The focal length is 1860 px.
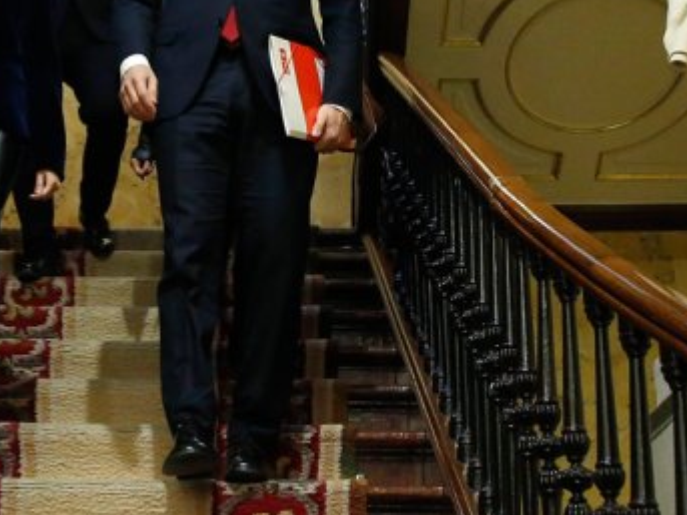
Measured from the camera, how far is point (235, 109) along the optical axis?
389cm

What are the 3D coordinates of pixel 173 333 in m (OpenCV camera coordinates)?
(-0.35, 0.16, 3.81)

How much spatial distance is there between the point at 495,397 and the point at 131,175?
380cm

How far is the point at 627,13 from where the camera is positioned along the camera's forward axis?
20.7 feet

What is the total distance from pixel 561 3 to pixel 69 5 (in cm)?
176

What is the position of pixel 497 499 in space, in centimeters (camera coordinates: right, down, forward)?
(29, 47, 368)

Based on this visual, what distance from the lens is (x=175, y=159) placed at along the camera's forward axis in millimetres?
3844

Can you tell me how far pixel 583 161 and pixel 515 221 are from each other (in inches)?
120

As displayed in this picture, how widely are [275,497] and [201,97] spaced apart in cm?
84

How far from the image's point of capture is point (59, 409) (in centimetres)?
437

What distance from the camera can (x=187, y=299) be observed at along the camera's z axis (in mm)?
3813

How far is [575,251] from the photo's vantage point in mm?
3217

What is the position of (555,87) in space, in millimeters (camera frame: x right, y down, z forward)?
(720, -583, 6461)

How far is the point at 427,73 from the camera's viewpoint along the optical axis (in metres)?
6.33

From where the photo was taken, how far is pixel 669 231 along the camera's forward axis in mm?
6732

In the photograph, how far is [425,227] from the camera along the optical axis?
15.4ft

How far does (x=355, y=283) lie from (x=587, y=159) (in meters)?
1.43
